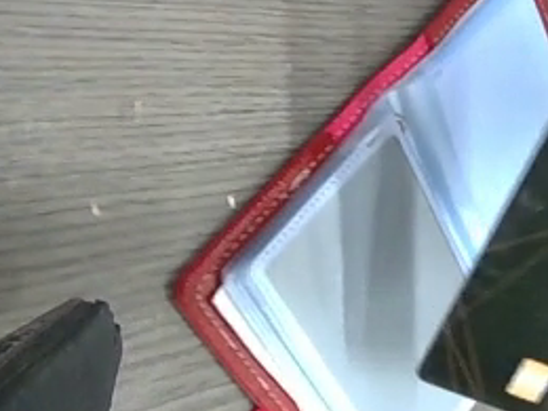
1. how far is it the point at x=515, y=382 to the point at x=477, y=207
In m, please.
0.064 m
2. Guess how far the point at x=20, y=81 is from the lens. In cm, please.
16.3 cm
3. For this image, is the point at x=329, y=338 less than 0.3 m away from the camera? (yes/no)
Yes
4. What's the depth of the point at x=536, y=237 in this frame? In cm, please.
18.3 cm
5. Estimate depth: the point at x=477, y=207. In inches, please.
9.6 in
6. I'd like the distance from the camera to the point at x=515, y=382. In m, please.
0.196 m
